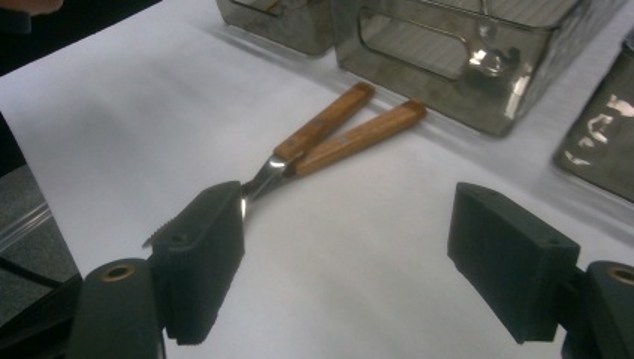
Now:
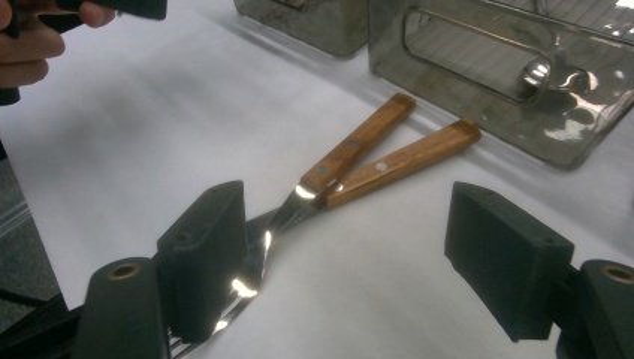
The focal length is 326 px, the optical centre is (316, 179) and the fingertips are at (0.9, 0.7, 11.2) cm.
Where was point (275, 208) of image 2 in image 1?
[251, 180]
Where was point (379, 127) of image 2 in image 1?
[341, 109]
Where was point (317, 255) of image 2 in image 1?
[289, 219]
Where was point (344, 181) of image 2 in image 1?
[311, 153]
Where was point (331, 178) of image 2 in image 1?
[298, 150]
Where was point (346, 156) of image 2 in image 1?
[312, 132]
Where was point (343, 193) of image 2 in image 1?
[309, 163]
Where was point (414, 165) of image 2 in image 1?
[371, 138]
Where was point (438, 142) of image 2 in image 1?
[390, 119]
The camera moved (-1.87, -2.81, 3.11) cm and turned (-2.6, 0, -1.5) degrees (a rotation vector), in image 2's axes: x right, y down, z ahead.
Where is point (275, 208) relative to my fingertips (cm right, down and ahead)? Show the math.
Same point in image 1: (251, 180)
Lens distortion: small
With the camera's turn undone = (251, 180) rotated by (2.6, 0, 1.5) degrees = (251, 163)
Shift in y = 163 − 208 = -45 px
Pixels from centre = 163 − 179 = -16 px
Depth = (focal length × move down − pixels from centre × move ahead) / shift = (326 × (-2.81) − (-16) × 3.11) / (-45) = (-916.06 − (-49.76)) / (-45) = -866.3 / (-45) = 19.3 cm
Right of the camera = (x − centre x) × depth / focal length = (275 − 316) × 19.3 / 326 = -2.4 cm
Down from the camera = (y − centre y) × depth / focal length = (208 − 179) × 19.3 / 326 = 1.7 cm
Offset = (right, down, depth) − fingertips = (-2.4, 1.7, 19.3) − (0.9, 0.7, 11.2) = (-3.3, 1.0, 8.1) cm
Would closing now pinch that exact spot? no
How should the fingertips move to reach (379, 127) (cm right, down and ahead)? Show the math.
Same point in image 1: (341, 109)
Lens distortion: small
With the camera's turn undone = (341, 109) rotated by (2.6, 0, 1.5) degrees = (343, 94)
Shift in x = 343 − 379 = -36 px
Pixels from centre = 343 − 316 = 27 px
Depth = (focal length × move right − pixels from centre × move ahead) / shift = (326 × (-1.87) − 27 × 3.11) / (-36) = (-609.62 − 83.97) / (-36) = -693.59 / (-36) = 19.3 cm
Right of the camera = (x − centre x) × depth / focal length = (379 − 316) × 19.3 / 326 = 3.7 cm
Down from the camera = (y − centre y) × depth / focal length = (127 − 179) × 19.3 / 326 = -3.1 cm
Offset = (right, down, depth) − fingertips = (3.7, -3.1, 19.3) − (0.9, 0.7, 11.2) = (2.8, -3.8, 8.1) cm
Would closing now pinch that exact spot? no
